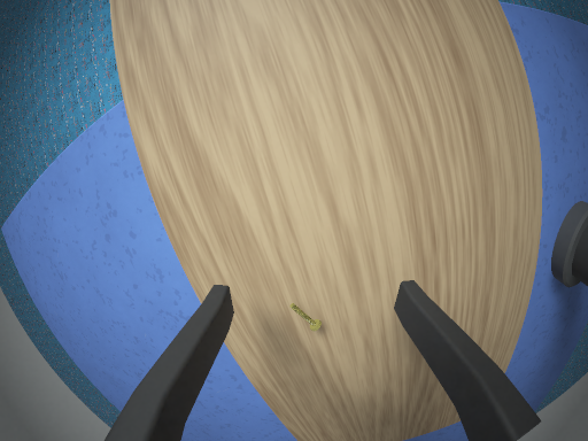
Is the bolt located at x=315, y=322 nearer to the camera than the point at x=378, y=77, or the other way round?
Closer: the point at x=378, y=77
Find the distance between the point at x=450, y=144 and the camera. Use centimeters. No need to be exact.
Approximately 13 cm.
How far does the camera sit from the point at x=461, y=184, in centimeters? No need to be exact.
Looks like 14 cm.
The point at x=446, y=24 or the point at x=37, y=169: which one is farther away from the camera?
The point at x=37, y=169 is deeper.
